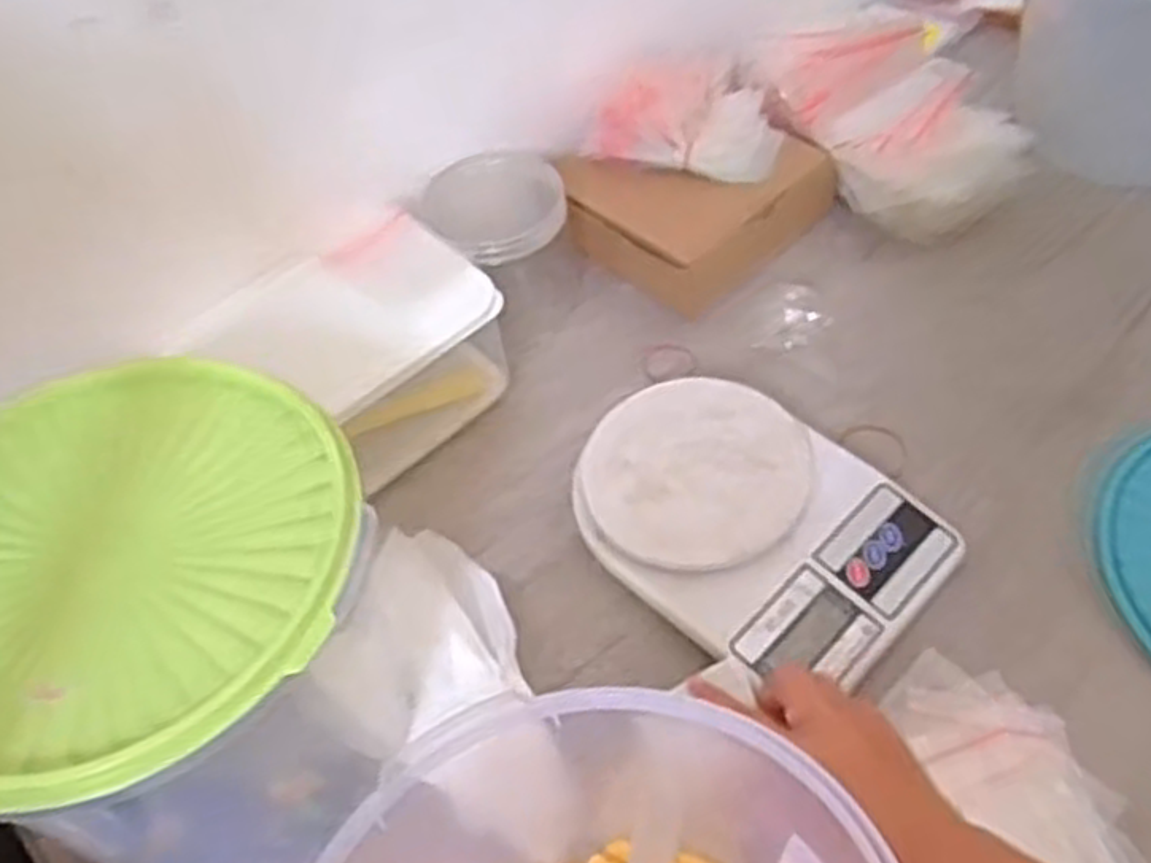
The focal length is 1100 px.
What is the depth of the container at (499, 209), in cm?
74.2
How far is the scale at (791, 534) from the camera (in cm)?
64.1
